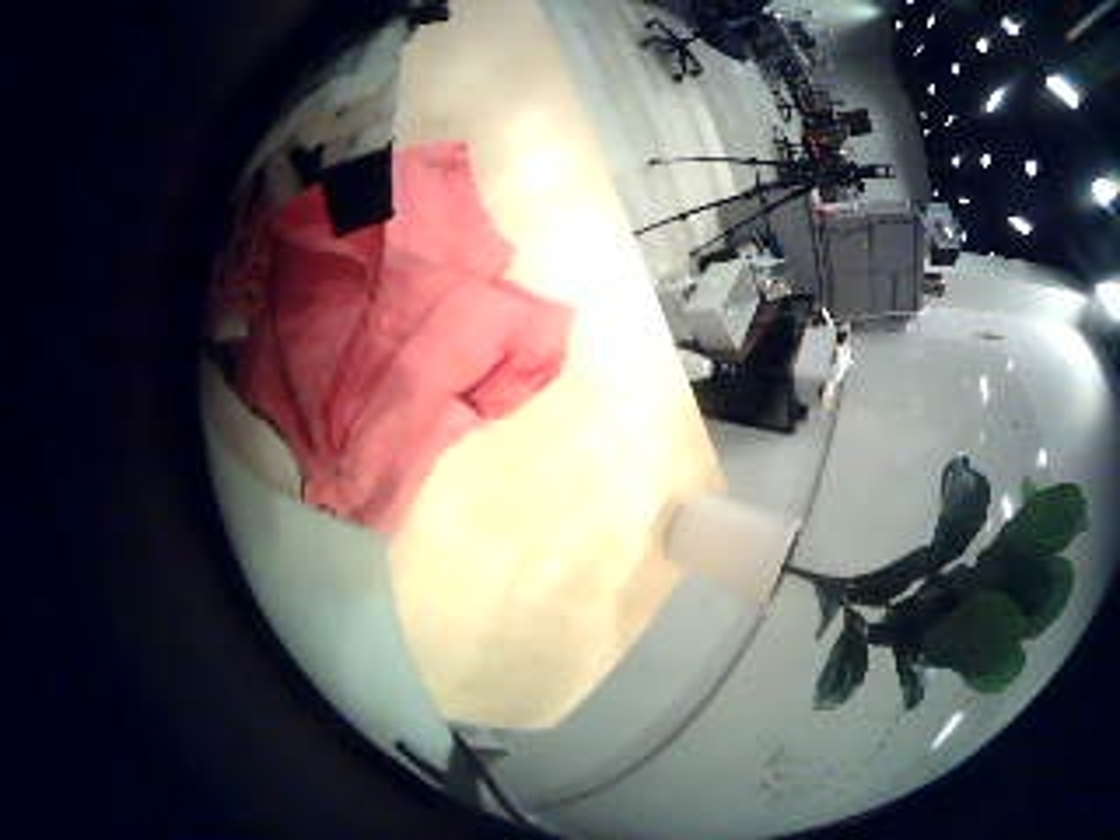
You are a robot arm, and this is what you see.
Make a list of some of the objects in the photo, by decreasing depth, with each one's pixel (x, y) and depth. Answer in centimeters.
gray storage box: [869, 253], 142.5 cm
white box: [719, 309], 116.5 cm
white box: [817, 351], 108.4 cm

